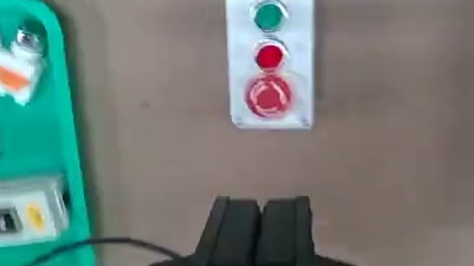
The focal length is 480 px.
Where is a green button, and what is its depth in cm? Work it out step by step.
Location: (270, 12)
Edge pixels: (253, 16), (285, 16)
Size in the image = 285 - 253 = 32 px
Actual size ≈ 2.6 cm
Depth = focal length · actual size / size in the image = 480 · 2.6 / 32 = 39.0 cm
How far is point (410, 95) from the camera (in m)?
0.48
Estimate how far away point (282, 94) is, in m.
0.40
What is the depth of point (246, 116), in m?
0.42
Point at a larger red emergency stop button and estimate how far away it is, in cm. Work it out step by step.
Location: (268, 92)
Edge pixels: (246, 96), (291, 96)
Size in the image = 291 - 246 = 45 px
Actual size ≈ 3.8 cm
Depth = focal length · actual size / size in the image = 480 · 3.8 / 45 = 40.5 cm
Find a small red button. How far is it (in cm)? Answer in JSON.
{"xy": [270, 54], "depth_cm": 39.4}
